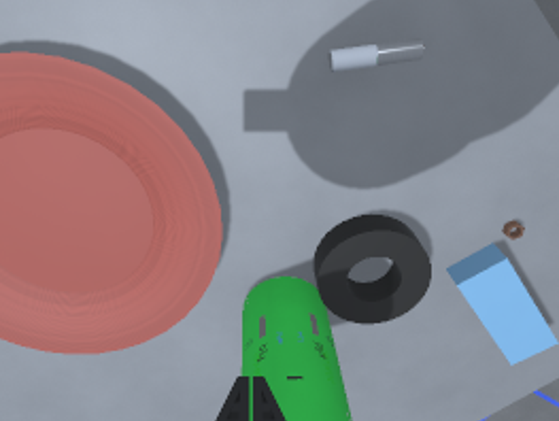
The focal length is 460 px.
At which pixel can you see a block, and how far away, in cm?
[502,302], 28.9 cm

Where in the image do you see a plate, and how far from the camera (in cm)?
(47, 203), 25.3 cm

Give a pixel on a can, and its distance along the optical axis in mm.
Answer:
(305,390), 210 mm

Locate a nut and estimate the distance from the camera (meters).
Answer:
[517, 232], 0.283 meters

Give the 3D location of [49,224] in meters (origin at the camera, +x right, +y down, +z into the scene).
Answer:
(-0.135, 0.008, 0.259)

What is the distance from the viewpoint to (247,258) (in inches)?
11.16

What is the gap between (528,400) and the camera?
1.172 feet

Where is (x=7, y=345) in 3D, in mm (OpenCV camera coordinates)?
(-187, 92, 305)

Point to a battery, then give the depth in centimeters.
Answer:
(375, 54), 22.1 centimeters

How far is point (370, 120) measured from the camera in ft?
0.811

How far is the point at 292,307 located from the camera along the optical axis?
0.853ft

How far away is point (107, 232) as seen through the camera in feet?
0.867

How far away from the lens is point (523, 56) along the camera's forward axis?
23.7 centimetres

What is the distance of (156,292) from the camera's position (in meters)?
0.278

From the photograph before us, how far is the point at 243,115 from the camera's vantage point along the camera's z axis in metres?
0.241
